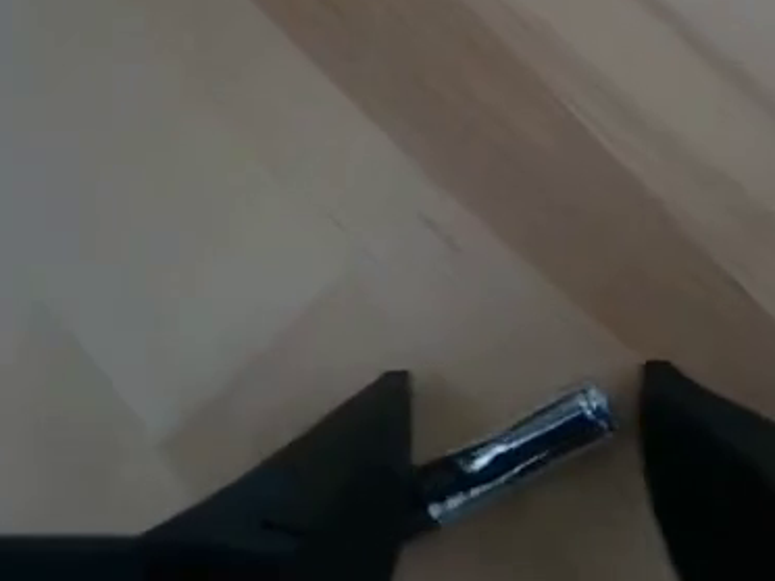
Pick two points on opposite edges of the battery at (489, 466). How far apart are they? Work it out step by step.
True size ≈ 3.2 cm
Edge pixels: (414, 504), (610, 406)
Size in the image = √((610 − 414)² + (504 − 406)²) = 219 px
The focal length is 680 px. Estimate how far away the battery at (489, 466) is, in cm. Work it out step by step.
Depth = focal length × true size / size in the image = 680 × 3.2 / 219 = 9.9 cm
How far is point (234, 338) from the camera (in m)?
0.110
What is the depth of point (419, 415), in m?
0.105
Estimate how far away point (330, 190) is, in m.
0.110
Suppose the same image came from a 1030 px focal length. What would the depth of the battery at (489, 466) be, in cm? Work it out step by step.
Depth = focal length × true size / size in the image = 1030 × 3.2 / 219 = 15.1 cm
